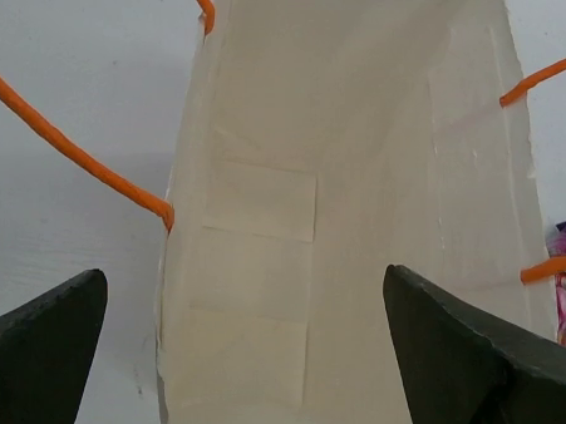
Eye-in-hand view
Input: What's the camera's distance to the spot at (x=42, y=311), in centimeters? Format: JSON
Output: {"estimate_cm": 10.6}
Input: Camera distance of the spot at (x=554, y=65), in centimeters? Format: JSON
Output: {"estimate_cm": 58.7}
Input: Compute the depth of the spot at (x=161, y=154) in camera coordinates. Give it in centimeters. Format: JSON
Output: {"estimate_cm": 42.9}
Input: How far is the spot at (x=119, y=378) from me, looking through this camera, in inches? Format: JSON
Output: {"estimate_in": 14.5}
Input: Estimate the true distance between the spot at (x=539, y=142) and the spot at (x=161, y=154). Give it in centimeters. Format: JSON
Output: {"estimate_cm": 41.4}
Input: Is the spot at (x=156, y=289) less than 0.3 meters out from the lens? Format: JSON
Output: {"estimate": false}
